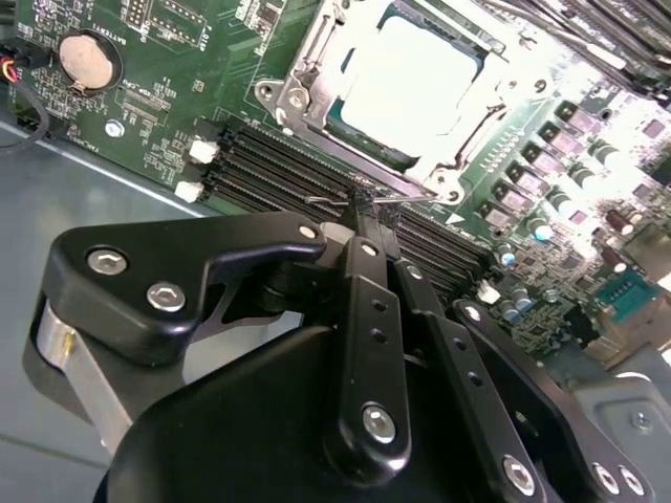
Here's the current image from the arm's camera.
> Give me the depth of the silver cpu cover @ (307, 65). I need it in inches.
Close to 6.2 in.
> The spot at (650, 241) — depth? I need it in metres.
About 0.193 m from the camera.
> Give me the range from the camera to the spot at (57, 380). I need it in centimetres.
Close to 7.9 cm.
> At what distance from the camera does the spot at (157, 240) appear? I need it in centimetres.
Depth: 8.3 cm.
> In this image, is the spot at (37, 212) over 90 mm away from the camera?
yes
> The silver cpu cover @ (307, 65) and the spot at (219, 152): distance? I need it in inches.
It's about 1.9 in.
